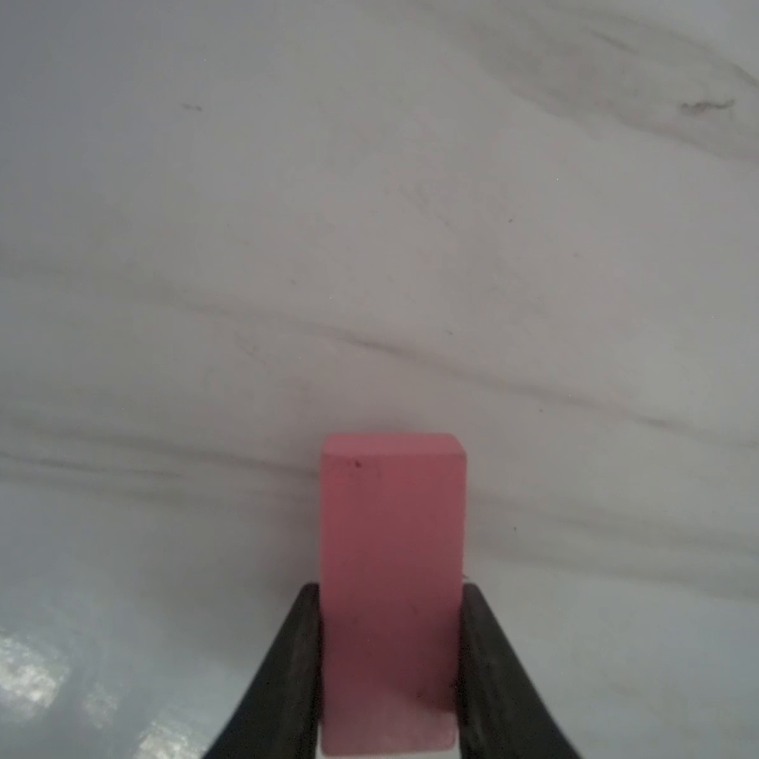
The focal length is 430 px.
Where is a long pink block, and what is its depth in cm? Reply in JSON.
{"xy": [393, 481], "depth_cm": 8.1}
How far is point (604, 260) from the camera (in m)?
0.12
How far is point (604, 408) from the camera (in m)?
0.12
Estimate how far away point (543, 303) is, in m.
0.12
